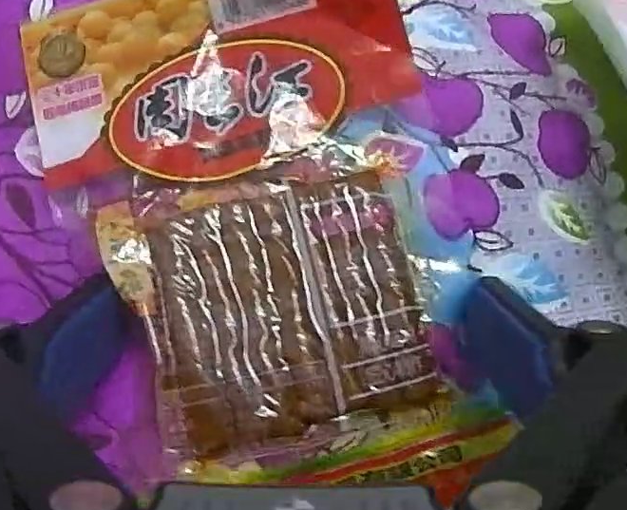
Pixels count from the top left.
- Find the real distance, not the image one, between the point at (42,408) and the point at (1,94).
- 115 mm.
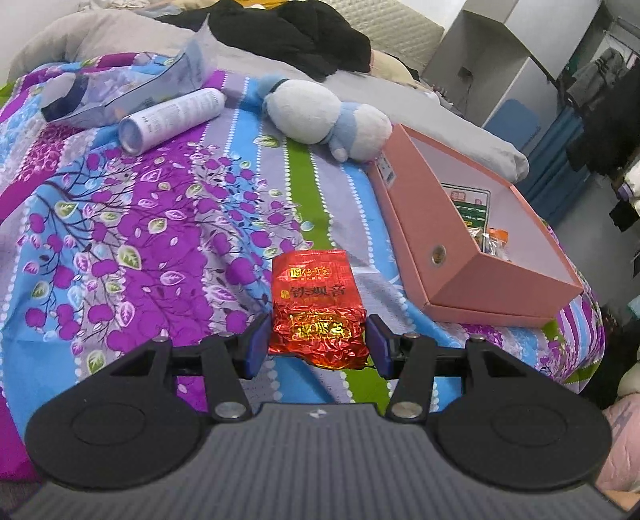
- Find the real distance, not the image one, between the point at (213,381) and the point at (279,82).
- 545 mm.
